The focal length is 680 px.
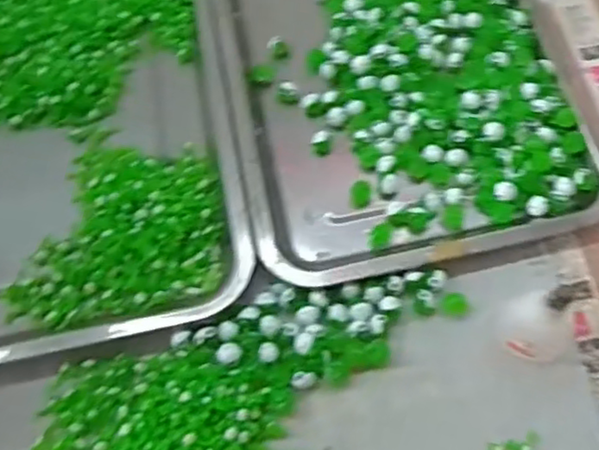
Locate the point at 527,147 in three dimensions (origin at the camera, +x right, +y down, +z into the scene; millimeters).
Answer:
(169, -57, 487)

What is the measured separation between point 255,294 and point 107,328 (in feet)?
0.324

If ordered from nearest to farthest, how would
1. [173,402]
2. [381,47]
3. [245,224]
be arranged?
[173,402], [245,224], [381,47]

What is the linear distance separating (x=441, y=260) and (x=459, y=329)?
4.8 cm

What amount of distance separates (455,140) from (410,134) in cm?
3.4

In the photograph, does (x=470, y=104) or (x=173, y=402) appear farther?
(x=470, y=104)

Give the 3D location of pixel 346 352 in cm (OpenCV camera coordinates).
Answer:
(3.1, 8.2, 44.7)

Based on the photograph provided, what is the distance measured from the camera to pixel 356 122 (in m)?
0.523

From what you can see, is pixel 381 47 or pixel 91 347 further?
pixel 381 47

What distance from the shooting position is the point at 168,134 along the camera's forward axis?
0.530 metres

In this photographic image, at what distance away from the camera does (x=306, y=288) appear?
18.20 inches

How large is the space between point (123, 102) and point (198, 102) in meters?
0.060

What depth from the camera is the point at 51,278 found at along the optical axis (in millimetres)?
482

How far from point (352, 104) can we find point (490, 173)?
0.386 ft

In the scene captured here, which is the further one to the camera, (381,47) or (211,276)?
(381,47)

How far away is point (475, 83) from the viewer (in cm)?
52.0

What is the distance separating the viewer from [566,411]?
43.0 centimetres

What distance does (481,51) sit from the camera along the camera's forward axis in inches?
21.09

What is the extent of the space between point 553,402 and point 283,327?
181 mm

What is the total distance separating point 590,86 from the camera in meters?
0.530

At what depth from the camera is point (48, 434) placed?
444 mm

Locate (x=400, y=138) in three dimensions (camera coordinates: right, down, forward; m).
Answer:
(0.076, -0.065, 0.505)

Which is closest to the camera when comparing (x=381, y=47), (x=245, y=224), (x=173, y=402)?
(x=173, y=402)
